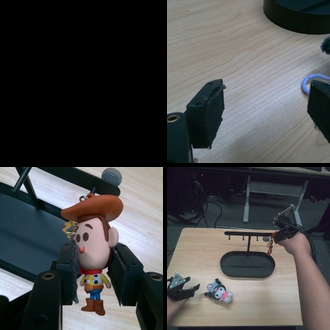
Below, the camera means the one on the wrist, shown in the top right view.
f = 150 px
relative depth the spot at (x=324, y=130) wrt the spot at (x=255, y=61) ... -10.3 centimetres
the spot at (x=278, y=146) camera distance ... 12.1 centimetres
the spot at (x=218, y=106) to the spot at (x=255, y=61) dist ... 10.6 centimetres
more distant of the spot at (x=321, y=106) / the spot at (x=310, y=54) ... The spot at (x=310, y=54)
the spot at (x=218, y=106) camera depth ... 8.8 centimetres
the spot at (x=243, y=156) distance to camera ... 11.7 centimetres
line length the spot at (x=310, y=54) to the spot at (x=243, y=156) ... 14.6 centimetres
